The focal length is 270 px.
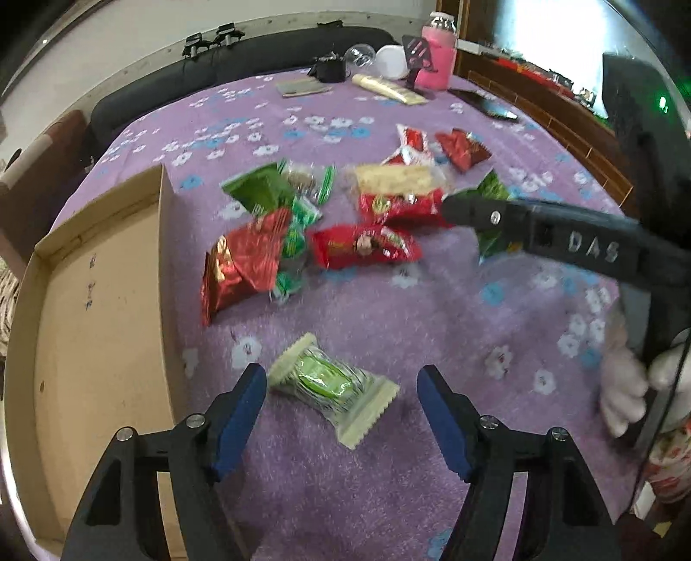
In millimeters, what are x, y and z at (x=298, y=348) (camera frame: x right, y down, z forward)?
(-20, 24, 123)

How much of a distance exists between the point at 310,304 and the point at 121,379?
0.134m

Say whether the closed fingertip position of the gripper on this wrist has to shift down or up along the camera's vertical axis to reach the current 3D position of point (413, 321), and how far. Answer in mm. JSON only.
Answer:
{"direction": "up", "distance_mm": 21}

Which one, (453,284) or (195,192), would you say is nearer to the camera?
(453,284)

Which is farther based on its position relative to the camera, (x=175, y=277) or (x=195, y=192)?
(x=195, y=192)

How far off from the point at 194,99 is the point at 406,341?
0.650m

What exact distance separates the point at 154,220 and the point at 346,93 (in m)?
0.362

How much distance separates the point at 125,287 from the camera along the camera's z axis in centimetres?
15.2

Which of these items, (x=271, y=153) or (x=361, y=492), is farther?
(x=271, y=153)

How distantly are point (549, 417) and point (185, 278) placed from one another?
253mm

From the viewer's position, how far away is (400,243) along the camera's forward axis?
0.516ft

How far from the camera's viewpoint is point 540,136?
11.78 inches

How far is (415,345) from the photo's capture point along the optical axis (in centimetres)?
13.8

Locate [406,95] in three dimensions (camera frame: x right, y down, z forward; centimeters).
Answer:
(10.3, -31.9, 32.1)

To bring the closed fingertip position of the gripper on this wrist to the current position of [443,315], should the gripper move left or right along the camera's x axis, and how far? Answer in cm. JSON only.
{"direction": "right", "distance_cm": 6.0}

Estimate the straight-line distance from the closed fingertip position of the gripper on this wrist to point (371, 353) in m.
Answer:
0.018

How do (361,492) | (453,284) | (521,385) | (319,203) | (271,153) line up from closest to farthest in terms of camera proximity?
(361,492) → (521,385) → (453,284) → (319,203) → (271,153)

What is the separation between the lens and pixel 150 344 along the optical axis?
132 mm

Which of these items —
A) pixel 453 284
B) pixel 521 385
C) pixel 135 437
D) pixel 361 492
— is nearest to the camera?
pixel 135 437

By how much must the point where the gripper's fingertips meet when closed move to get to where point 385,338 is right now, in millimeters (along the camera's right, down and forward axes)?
(24, -13, 10)

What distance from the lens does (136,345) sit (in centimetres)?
13.1

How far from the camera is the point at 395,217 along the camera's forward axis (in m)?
0.168

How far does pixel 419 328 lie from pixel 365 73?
541 millimetres

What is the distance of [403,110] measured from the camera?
0.309 meters

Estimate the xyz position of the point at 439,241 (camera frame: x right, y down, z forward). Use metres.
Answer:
(0.069, -0.040, 0.177)

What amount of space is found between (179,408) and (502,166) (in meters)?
0.363

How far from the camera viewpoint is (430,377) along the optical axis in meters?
0.099
